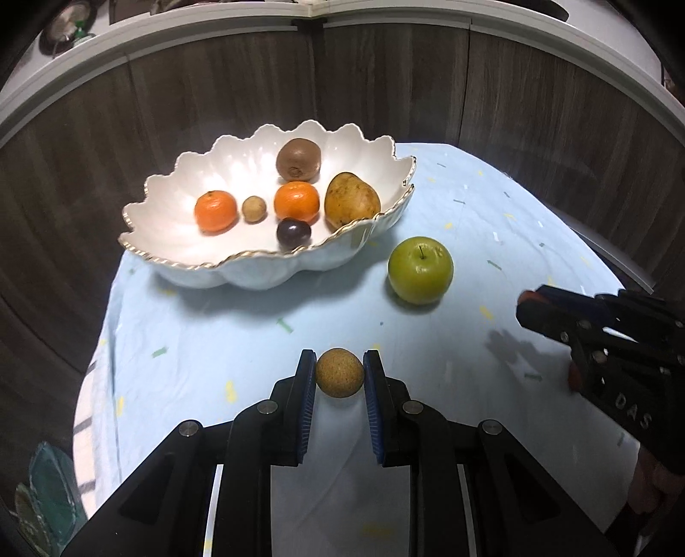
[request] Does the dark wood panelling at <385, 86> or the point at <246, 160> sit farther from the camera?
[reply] the dark wood panelling at <385, 86>
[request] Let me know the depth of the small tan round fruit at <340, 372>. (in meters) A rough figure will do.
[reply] 0.11 m
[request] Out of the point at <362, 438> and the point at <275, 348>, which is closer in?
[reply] the point at <362, 438>
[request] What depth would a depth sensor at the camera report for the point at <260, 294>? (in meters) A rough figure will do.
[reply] 0.20 m
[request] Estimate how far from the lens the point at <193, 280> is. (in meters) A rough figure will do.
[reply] 0.15 m
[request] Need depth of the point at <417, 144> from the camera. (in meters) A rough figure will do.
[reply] 0.42 m
